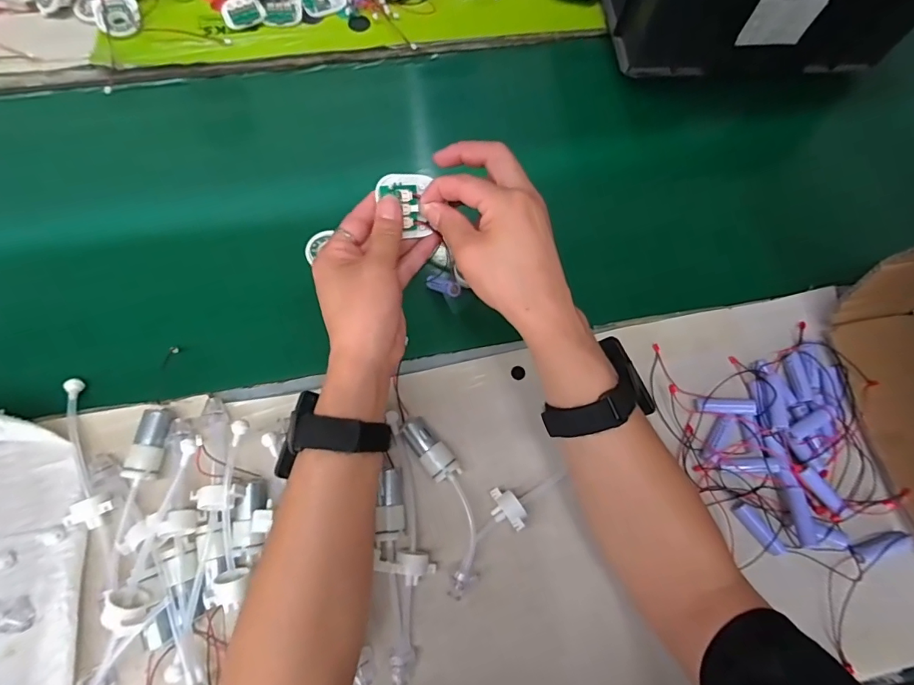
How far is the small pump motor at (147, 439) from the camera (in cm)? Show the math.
Endpoints: (161, 406), (137, 480)
Real span ≈ 6.7 cm
Span in pixels = √((161 - 137)² + (480 - 406)²) = 78 px
Focal length ≈ 470 px
Distance from the camera = focal length × real span / span in pixels = 470 × 6.7 / 78 = 40.4 cm
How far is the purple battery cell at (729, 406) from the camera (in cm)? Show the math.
Endpoints: (693, 405), (756, 407)
Real span ≈ 6.0 cm
Span in pixels = √((756 - 693)² + (407 - 405)²) = 63 px
Distance from the camera = focal length × real span / span in pixels = 470 × 6.0 / 63 = 44.8 cm
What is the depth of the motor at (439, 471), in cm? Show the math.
Endpoints: (407, 416), (462, 594)
Real span ≈ 16.3 cm
Span in pixels = √((462 - 407)² + (594 - 416)²) = 186 px
Distance from the camera = focal length × real span / span in pixels = 470 × 16.3 / 186 = 41.2 cm
